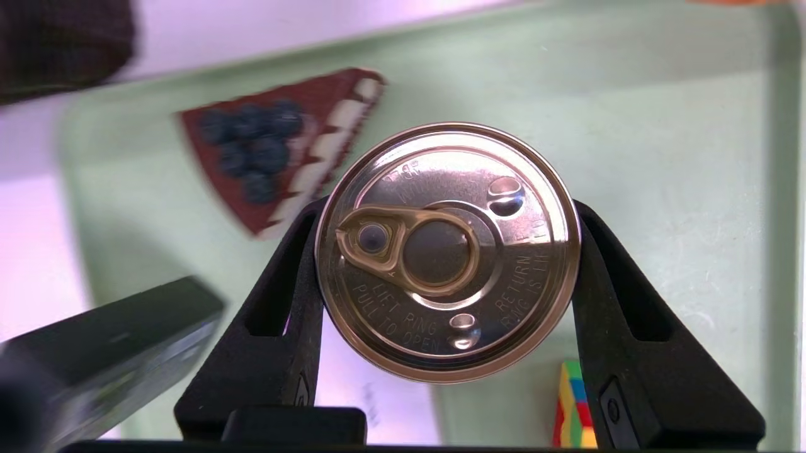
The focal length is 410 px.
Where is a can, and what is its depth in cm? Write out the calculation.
Pixel: (449, 246)
Edges: (315, 252), (579, 252)
Span in the image = 579 - 315 = 264 px
Real span: about 6.4 cm
Distance from the camera = focal length * real span / span in the image = 410 * 6.4 / 264 = 9.9 cm
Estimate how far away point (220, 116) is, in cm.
17.7
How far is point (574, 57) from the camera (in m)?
0.188
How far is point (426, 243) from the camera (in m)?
0.096
